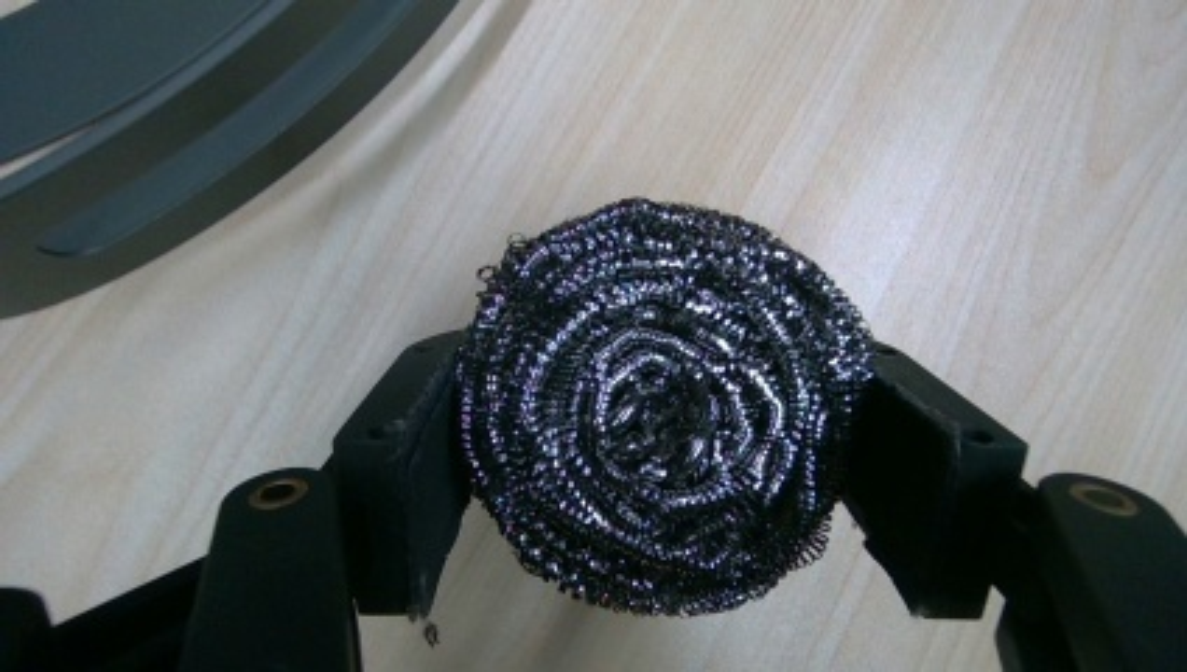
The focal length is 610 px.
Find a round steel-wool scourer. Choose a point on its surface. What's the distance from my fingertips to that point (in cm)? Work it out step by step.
Where the fingertips would meet: pixel (645, 376), depth: about 11.4 cm
Round steel-wool scourer: pixel (670, 345), depth: about 8.0 cm
Ahead = object depth - fingertip depth = 8.0 - 11.4 = -3.4 cm
Right of the fingertips: about 0.0 cm
Down from the fingertips: about -0.6 cm
Total distance = sqrt(ahead^2 + right^2 + down^2) = sqrt((-3.4)^2 + 0.0^2 + (-0.6)^2) = 3.5 cm
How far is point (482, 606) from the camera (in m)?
0.134
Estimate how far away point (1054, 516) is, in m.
0.063
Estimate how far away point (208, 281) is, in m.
0.138
